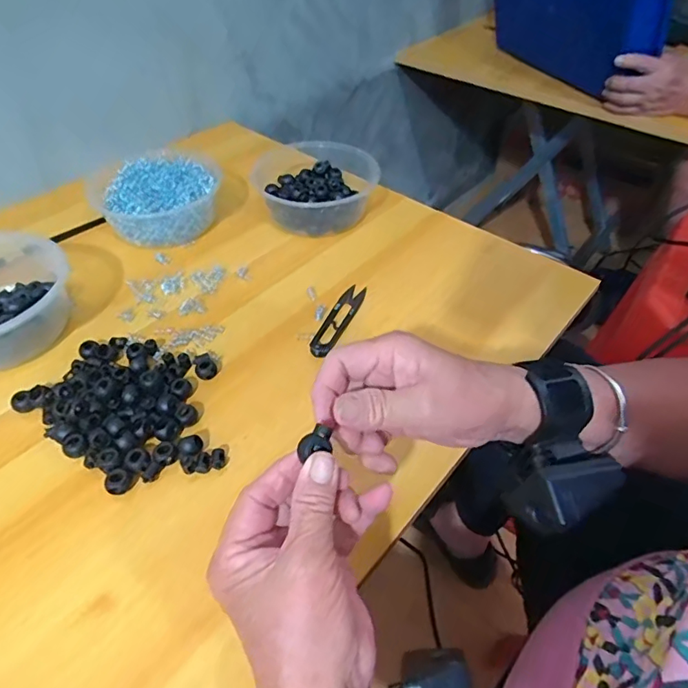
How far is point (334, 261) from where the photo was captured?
1.672ft

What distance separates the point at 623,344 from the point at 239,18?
0.625 meters

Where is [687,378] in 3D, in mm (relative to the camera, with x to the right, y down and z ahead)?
(201, 20, 290)

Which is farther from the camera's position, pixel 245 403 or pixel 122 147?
pixel 122 147

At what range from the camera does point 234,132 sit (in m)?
0.675

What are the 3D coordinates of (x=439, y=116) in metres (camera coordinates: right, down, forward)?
(0.206, -0.491, 1.070)

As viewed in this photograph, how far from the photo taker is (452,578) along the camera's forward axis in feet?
2.423

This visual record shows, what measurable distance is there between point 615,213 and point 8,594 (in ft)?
4.229

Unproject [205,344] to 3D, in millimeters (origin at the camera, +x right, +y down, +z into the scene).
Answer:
(-121, 1, 434)

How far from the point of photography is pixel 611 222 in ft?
3.885

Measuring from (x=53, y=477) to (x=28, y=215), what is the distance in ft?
0.999

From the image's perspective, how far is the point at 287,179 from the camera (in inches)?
22.31

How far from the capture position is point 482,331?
0.450 m

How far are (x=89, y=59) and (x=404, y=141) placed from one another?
0.682 metres

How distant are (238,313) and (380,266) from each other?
0.151 m

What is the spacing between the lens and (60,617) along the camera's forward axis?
11.41 inches

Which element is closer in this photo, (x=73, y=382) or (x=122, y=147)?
(x=73, y=382)

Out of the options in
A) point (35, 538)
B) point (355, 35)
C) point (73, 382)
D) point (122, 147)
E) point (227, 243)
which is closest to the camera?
point (35, 538)

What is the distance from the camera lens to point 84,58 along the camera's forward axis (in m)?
0.563

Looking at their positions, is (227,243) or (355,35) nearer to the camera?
(227,243)

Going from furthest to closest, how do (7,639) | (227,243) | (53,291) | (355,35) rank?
(355,35) > (227,243) > (53,291) > (7,639)

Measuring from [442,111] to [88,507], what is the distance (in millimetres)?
1026

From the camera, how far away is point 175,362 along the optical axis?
16.22 inches
